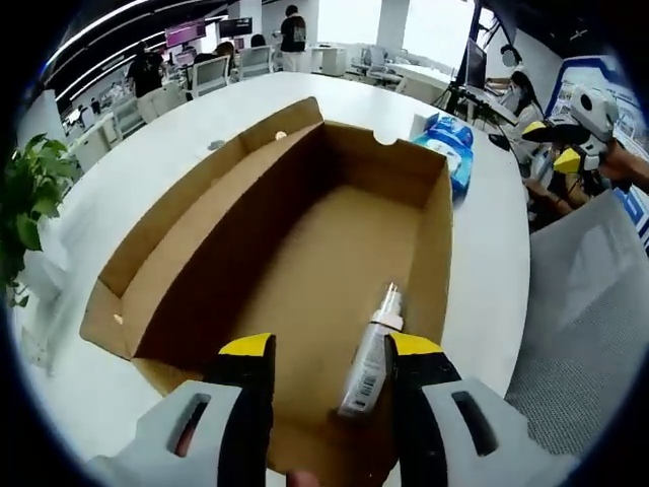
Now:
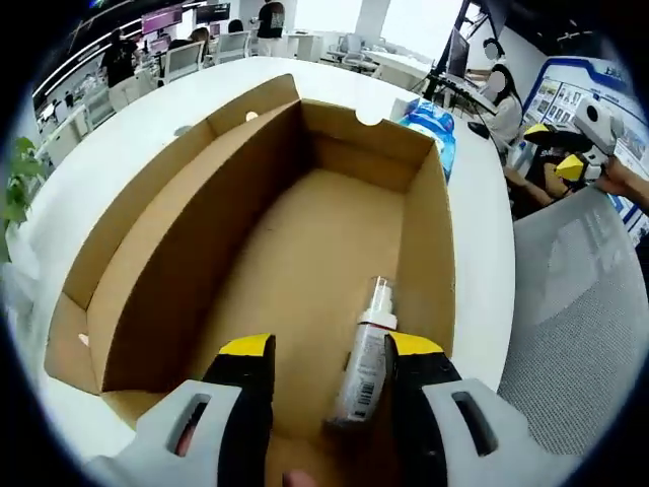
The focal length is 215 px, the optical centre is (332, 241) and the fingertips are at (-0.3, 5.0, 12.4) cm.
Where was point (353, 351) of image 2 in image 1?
[361, 346]
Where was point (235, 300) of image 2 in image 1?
[262, 300]
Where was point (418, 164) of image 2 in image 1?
[433, 180]
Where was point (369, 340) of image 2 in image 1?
[376, 337]
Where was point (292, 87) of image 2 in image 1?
[316, 109]
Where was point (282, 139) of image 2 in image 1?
[309, 157]
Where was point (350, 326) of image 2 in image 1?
[361, 324]
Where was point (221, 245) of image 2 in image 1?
[253, 250]
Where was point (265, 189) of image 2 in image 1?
[294, 201]
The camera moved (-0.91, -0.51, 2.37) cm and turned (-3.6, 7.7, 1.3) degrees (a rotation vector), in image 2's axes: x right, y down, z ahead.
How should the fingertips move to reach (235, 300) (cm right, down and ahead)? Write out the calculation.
Same point in image 1: (262, 300)
Lens distortion: too large to triangulate
Depth: about 16.0 cm
Right of the camera: about -8.0 cm
Down from the camera: about 4.9 cm
Offset = (right, down, depth) - fingertips = (-8.0, 4.9, 16.0) - (-0.3, 5.0, 12.4) = (-7.7, -0.1, 3.6) cm
Would the fingertips close on that exact spot? no
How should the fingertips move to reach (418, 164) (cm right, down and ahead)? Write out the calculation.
Same point in image 1: (433, 180)
Lens distortion: too large to triangulate
Depth: about 22.0 cm
Right of the camera: about 9.9 cm
Down from the camera: about -8.8 cm
Offset = (right, down, depth) - fingertips = (9.9, -8.8, 22.0) - (-0.3, 5.0, 12.4) = (10.2, -13.8, 9.6) cm
Would the fingertips close on that exact spot? no
